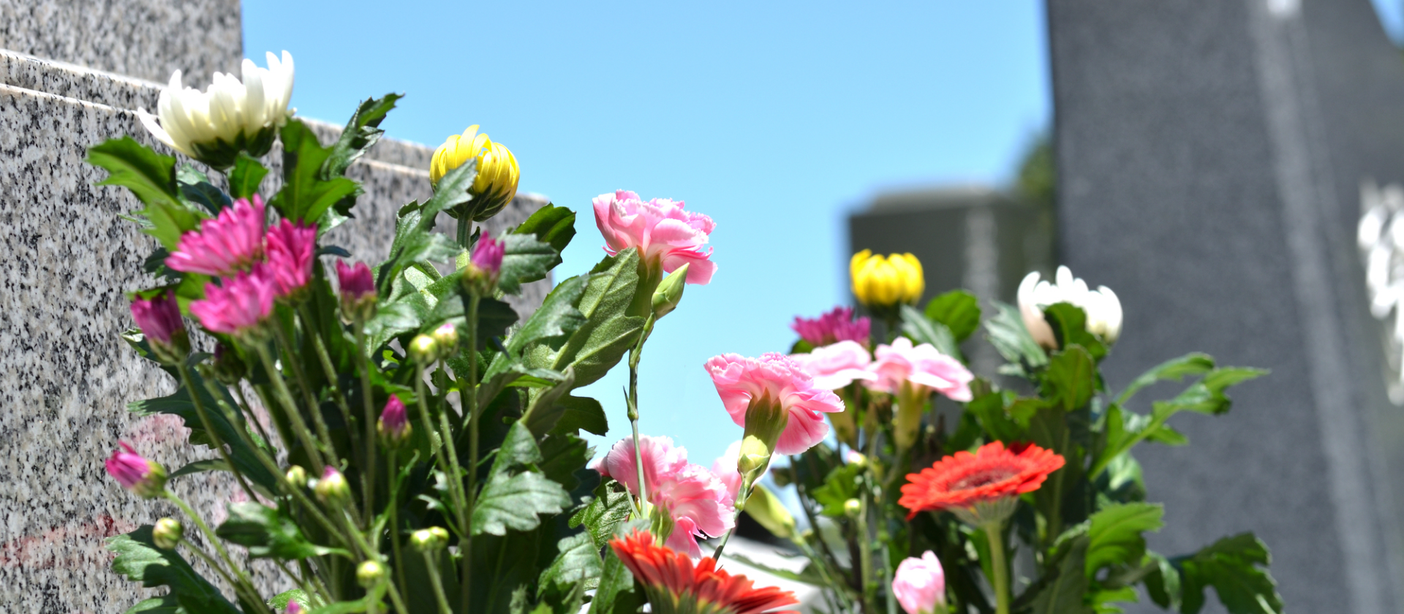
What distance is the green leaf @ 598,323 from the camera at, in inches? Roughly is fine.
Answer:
Approximately 23 in.
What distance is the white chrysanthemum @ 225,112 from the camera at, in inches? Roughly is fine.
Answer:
Approximately 20 in.
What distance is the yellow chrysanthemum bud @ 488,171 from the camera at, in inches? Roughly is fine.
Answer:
Approximately 23 in.
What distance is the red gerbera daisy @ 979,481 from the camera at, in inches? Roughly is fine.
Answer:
Approximately 29 in.
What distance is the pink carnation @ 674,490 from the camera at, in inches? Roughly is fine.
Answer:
Approximately 24 in.
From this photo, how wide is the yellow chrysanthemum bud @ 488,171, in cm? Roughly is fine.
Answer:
Approximately 4 cm.
